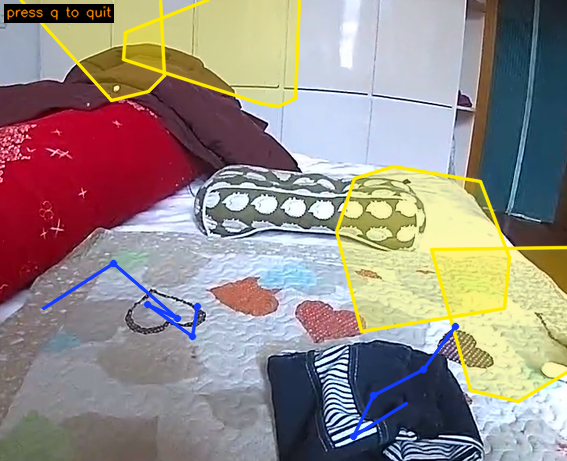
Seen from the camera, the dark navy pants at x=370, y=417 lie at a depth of 35.6 cm.
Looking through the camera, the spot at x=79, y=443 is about 36.4 cm away.
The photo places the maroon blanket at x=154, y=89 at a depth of 102.0 cm.
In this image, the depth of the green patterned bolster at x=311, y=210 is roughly 86.0 cm.
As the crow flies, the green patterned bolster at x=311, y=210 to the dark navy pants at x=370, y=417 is 53.7 cm.
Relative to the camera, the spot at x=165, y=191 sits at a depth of 105.5 cm.
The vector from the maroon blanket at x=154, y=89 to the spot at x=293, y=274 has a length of 58.0 cm.
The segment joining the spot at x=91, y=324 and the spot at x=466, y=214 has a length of 97.0 cm.
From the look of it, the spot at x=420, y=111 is 227.5 cm from the camera.
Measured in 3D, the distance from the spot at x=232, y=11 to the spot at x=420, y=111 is 102.8 cm.
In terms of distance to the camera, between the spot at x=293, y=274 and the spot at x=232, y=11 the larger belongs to the spot at x=232, y=11.
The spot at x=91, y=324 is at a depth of 56.1 cm.
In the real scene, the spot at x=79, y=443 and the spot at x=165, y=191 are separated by 74.7 cm, point to point.
